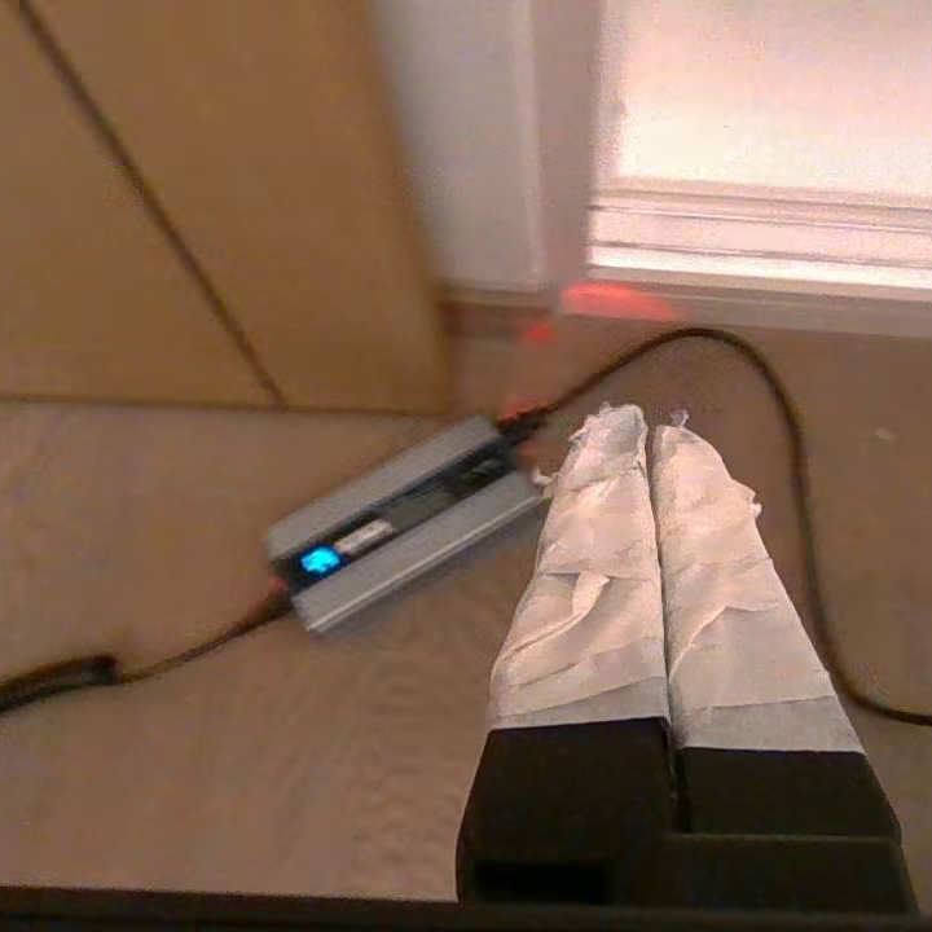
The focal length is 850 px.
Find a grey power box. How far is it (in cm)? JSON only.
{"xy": [387, 526], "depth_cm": 70.6}
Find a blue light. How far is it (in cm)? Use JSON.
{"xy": [319, 561], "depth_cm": 69.3}
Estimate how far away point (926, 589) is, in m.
0.736
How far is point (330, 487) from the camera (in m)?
0.780
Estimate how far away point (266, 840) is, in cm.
66.0
